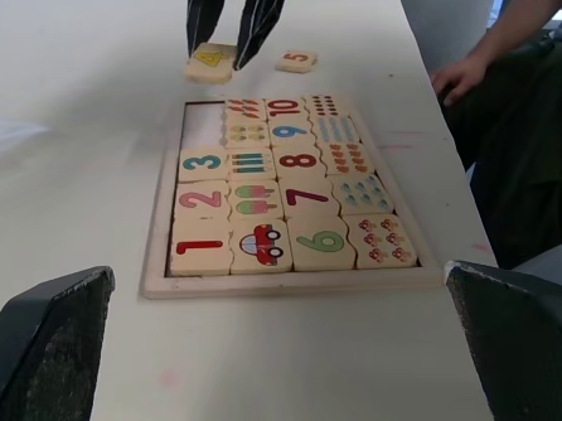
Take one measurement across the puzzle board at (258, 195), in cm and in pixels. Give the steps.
Real span ≈ 13.1 cm
Endpoints: (156, 201), (399, 189)
Span in the image = √((399 − 156)² + (201 − 189)²) = 243 px
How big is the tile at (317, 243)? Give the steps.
Real span ≈ 2.7 cm
Endpoints: (291, 245), (347, 242)
Span in the image = √((347 − 291)² + (245 − 242)²) = 56 px
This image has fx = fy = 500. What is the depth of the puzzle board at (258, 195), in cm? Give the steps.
Distance from the camera = focal length × real span ÷ span in the image = 500 × 13.1 ÷ 243 = 27.0 cm
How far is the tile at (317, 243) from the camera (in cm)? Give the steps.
Distance from the camera = focal length × real span ÷ span in the image = 500 × 2.7 ÷ 56 = 24.1 cm
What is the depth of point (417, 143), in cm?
31.5
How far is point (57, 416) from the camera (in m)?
0.072
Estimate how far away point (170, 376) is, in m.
0.180
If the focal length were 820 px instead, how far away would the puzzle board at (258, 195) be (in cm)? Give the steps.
Distance from the camera = focal length × real span ÷ span in the image = 820 × 13.1 ÷ 243 = 44.2 cm
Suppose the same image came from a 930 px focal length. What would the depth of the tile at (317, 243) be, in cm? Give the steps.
Distance from the camera = focal length × real span ÷ span in the image = 930 × 2.7 ÷ 56 = 44.8 cm
